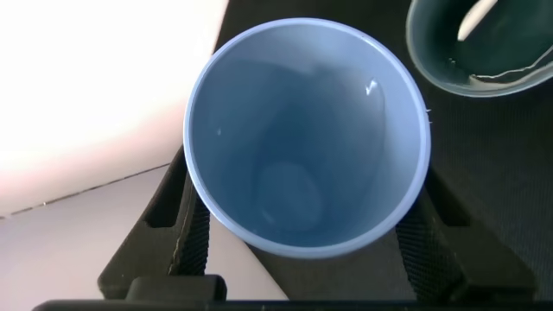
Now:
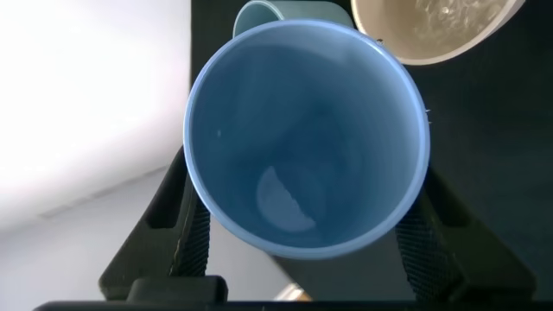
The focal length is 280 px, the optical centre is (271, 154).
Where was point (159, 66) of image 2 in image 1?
[177, 38]
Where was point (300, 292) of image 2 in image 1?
out of view
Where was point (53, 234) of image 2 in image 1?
out of view
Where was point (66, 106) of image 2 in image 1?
[32, 74]
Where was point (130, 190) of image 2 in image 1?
[106, 196]
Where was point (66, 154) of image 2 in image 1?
[21, 143]
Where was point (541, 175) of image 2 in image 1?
out of view
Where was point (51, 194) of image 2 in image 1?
out of view
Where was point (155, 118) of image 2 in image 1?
[155, 107]
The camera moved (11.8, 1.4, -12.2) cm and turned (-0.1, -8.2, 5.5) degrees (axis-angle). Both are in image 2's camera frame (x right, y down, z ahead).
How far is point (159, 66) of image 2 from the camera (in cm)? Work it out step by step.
Match in image 1: (177, 38)
Lens distortion: small
Without the rotation = (177, 38) rotated by (0.1, 8.2, -5.5) degrees = (210, 49)
Disparity in x = 210 - 159 = 51 px
Pixels from centre = 210 - 271 = -61 px
Depth = (focal length * move right - pixels from centre * move ahead) / disparity = (280 * 11.8 - (-61) * (-12.2)) / 51 = (3304 - 744.2) / 51 = 2559.8 / 51 = 50.2 cm
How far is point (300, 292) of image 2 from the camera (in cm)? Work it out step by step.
Match in image 1: out of view, so can't triangulate
Estimated depth ≈ 51.8 cm
